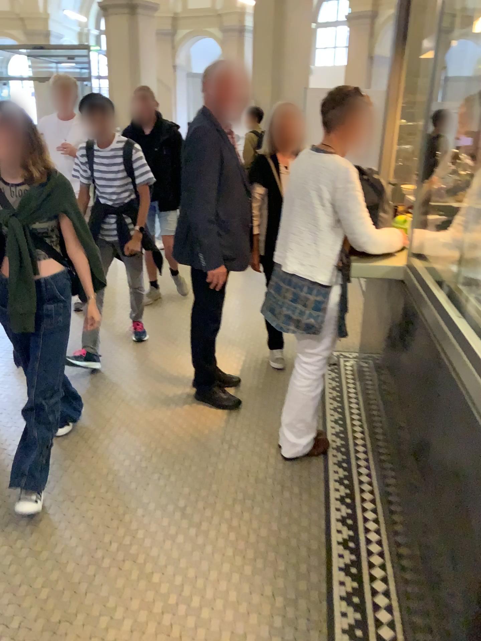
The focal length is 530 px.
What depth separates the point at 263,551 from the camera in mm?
2004

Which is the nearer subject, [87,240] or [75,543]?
[75,543]

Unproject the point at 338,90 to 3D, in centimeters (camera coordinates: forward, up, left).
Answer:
(204, 87, -37)

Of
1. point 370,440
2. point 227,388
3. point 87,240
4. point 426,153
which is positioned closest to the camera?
point 426,153

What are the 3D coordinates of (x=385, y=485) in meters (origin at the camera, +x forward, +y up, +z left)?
(2.27, -0.71, -0.61)

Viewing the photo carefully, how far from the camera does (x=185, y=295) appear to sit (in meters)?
4.66

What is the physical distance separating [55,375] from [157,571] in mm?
879

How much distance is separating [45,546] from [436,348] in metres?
1.59

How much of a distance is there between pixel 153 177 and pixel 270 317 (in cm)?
163

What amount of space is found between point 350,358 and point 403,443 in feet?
5.82

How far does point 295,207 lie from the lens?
84.4 inches

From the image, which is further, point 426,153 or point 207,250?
point 207,250

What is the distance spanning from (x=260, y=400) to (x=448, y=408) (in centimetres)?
185

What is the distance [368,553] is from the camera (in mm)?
1994

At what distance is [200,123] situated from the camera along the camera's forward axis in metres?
2.49

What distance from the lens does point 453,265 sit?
202 centimetres

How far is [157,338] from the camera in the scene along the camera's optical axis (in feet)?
12.8

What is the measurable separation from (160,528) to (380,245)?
1416 mm

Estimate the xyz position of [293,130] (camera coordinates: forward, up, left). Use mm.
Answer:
(3104, 1097, -300)

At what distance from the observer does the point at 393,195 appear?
88.6 inches

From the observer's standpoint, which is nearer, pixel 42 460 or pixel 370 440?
pixel 42 460

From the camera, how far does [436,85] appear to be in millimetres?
1831

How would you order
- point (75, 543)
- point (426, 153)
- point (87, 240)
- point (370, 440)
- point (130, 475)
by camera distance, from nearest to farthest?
point (426, 153)
point (75, 543)
point (87, 240)
point (130, 475)
point (370, 440)
